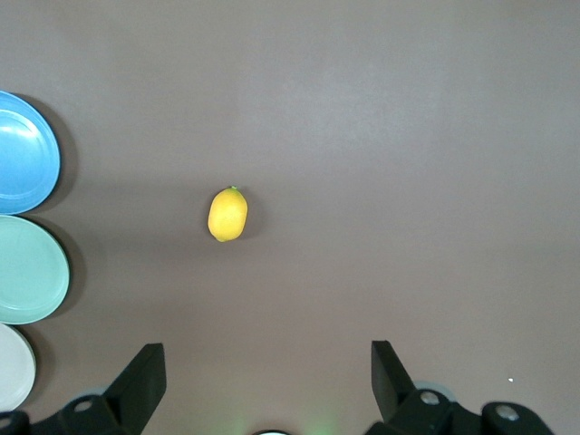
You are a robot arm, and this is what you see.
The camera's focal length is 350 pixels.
| nearer item, the spot at x=209, y=77 vs the spot at x=286, y=363 | The spot at x=209, y=77 |
